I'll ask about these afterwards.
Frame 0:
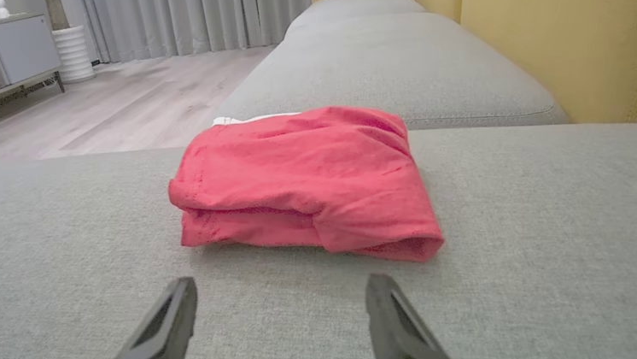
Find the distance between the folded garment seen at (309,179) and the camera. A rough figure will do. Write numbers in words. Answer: Twenty-five centimetres
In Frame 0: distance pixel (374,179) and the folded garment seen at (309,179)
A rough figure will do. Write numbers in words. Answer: Four centimetres
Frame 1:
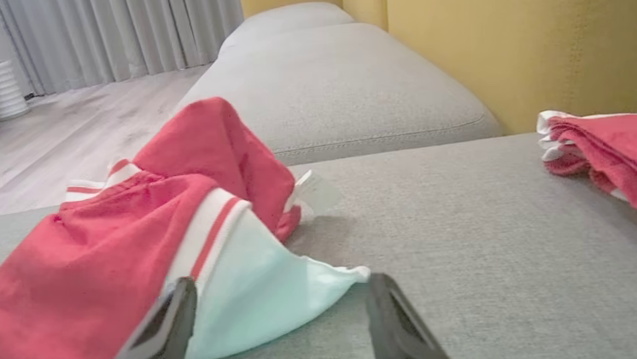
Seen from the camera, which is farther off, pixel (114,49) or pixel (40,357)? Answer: Pixel (114,49)
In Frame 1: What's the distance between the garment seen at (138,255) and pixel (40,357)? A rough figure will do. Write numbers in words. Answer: Seven centimetres
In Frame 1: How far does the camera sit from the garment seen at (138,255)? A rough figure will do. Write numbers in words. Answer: Seventeen centimetres
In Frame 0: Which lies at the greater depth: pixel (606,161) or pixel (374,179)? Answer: Pixel (606,161)
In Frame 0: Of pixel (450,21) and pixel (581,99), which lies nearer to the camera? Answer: Pixel (581,99)
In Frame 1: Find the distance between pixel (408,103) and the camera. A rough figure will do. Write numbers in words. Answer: Sixty-five centimetres
